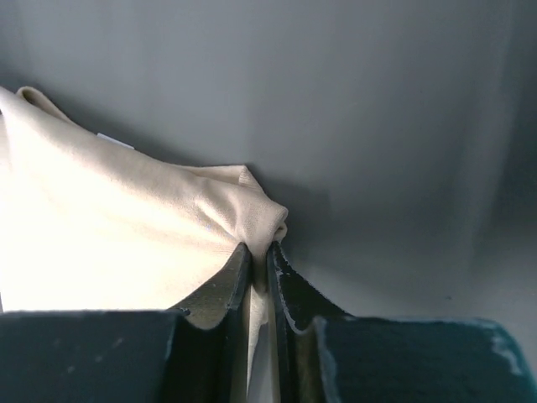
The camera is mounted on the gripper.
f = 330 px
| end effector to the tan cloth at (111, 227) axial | 3 cm. |
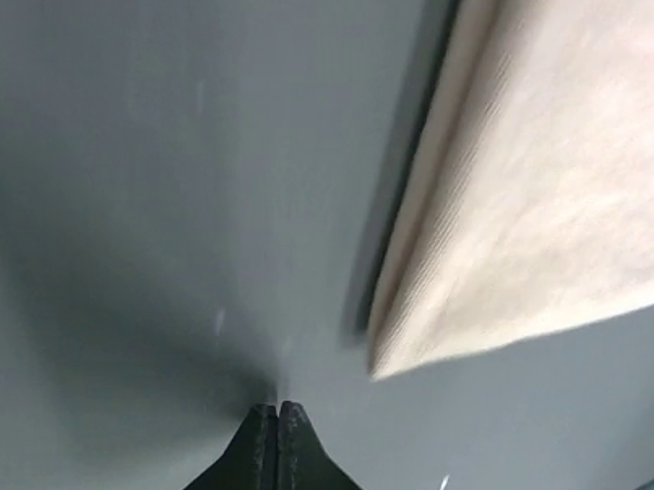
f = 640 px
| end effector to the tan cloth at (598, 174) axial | 5 cm. |
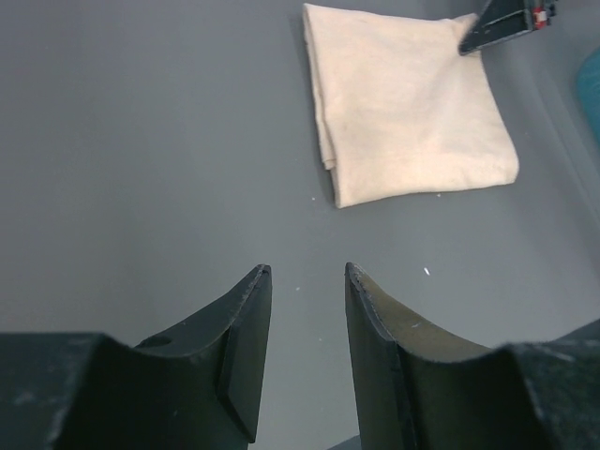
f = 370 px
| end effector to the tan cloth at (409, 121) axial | 27 cm. |
